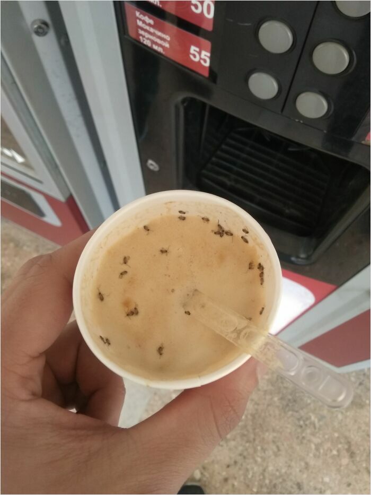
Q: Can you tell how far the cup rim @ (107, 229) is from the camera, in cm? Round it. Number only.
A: 23
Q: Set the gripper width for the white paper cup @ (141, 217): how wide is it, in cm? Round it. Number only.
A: 7
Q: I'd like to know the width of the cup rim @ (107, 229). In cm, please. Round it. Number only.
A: 7
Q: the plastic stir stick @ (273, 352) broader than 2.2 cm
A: nope
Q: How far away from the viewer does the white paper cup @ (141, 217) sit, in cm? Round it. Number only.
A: 24
